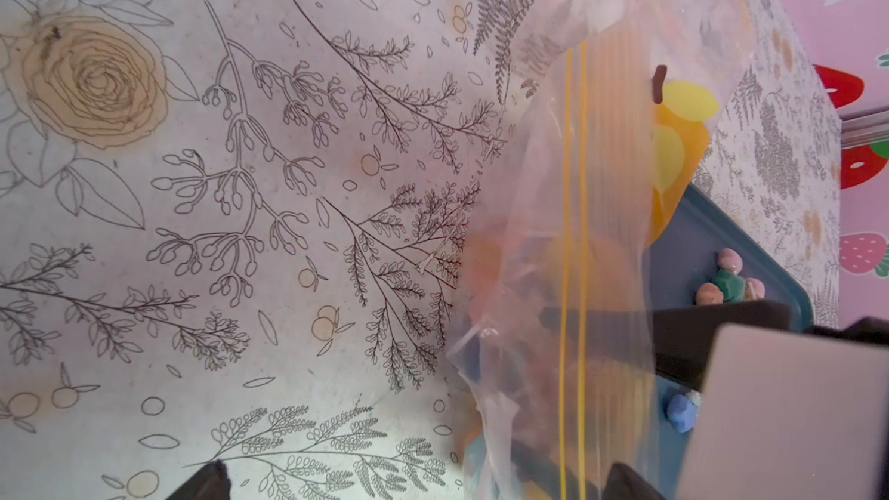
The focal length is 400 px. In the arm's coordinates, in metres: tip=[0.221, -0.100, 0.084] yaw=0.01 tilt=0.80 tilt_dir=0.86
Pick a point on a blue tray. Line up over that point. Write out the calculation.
Blue tray: pixel (703, 231)
Where the gripper would land: (313, 404)
Offset right in the image ≈ 0.337 m
Offset up in the image ≈ 0.088 m
Image right, in the arm's axes = (cos(yaw), sin(yaw)) = (cos(0.01), sin(0.01)) = (1.000, 0.010)
Image up, in the arm's axes = (-sin(yaw), cos(yaw)) = (-0.010, 1.000)
Move = offset right × image right + offset up × image up = 0.337 × (1.000, 0.010) + 0.088 × (-0.010, 1.000) = (0.336, 0.091) m
Goal = tip + move = (0.221, -0.100) + (0.336, 0.091) = (0.557, -0.009) m
Length of the move = √(0.336² + 0.091²) = 0.348 m
Already lined up (within 0.02 m)? 0.348 ≥ 0.02, so no
